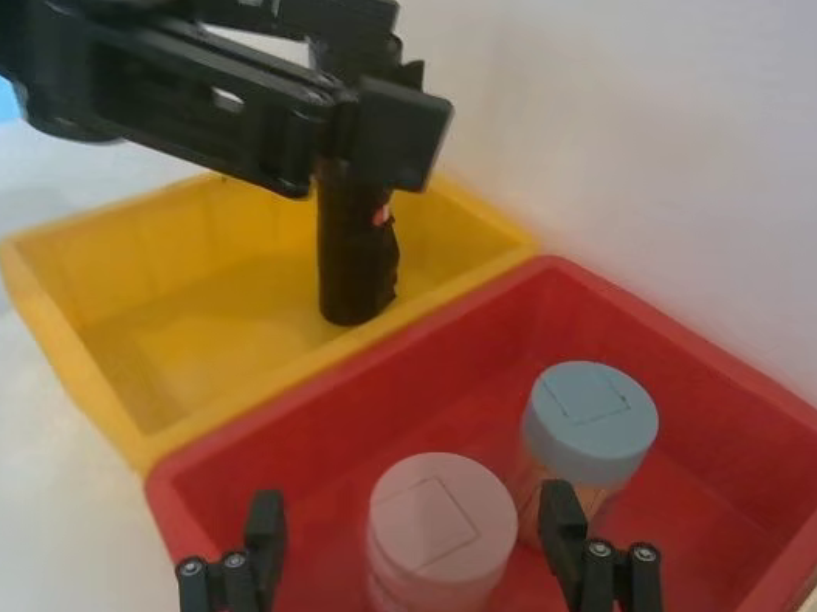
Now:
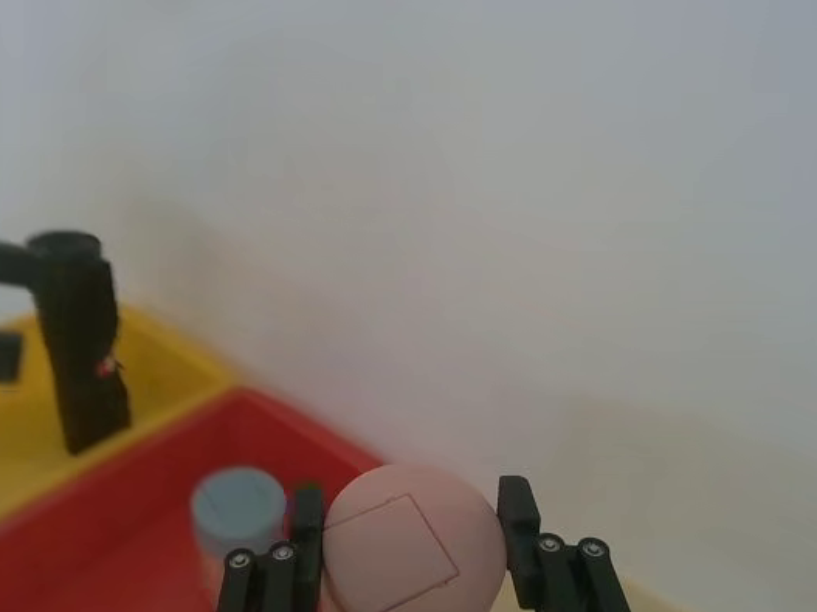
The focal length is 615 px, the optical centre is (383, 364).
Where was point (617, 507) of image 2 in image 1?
out of view
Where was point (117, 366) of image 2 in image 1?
[390, 219]
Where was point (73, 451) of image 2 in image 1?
[336, 324]
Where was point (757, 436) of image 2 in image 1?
out of view
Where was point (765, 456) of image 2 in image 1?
out of view
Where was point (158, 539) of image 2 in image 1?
[439, 435]
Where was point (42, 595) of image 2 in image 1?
[317, 485]
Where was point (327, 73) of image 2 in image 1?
out of view
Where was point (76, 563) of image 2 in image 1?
[353, 452]
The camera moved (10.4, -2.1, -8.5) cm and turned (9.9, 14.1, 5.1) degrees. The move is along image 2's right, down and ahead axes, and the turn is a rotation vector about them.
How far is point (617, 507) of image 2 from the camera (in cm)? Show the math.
Same point in image 1: out of view, so can't triangulate
Depth ≈ 32.8 cm
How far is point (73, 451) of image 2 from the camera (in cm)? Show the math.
Same point in image 1: (336, 324)
Lens distortion: small
Corrected for the turn = (336, 324) rotated by (-9.9, -14.1, -5.1) degrees = (178, 443)
Parallax in x = 178 - 73 = 105 px
Pixels from centre = 178 - 383 = -205 px
Depth = (focal length * move right - pixels from centre * move ahead) / parallax = (615 * 10.4 - (-205) * (-8.5)) / 105 = (6396 - 1742.5) / 105 = 4653.5 / 105 = 44.3 cm
